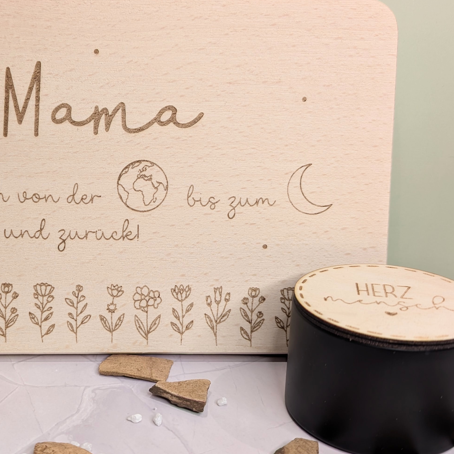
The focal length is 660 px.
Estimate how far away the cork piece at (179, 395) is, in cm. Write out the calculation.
Endpoints: (150, 387), (205, 405)
Actual span ≈ 2.2 cm
Span in the image = √((205 − 150)² + (405 − 387)²) = 58 px
Distance = focal length × actual span ÷ span in the image = 660 × 2.2 ÷ 58 = 25.0 cm
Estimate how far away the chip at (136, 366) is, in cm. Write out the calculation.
Endpoints: (101, 362), (169, 371)
Actual span ≈ 2.8 cm
Span in the image = √((169 − 101)² + (371 − 362)²) = 69 px
Distance = focal length × actual span ÷ span in the image = 660 × 2.8 ÷ 69 = 26.8 cm
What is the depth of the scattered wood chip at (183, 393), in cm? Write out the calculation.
Endpoints: (150, 388), (206, 400)
Actual span ≈ 2.2 cm
Span in the image = √((206 − 150)² + (400 − 388)²) = 57 px
Distance = focal length × actual span ÷ span in the image = 660 × 2.2 ÷ 57 = 25.5 cm
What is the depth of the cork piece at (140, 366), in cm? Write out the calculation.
Endpoints: (101, 362), (169, 372)
Actual span ≈ 2.8 cm
Span in the image = √((169 − 101)² + (372 − 362)²) = 69 px
Distance = focal length × actual span ÷ span in the image = 660 × 2.8 ÷ 69 = 26.8 cm
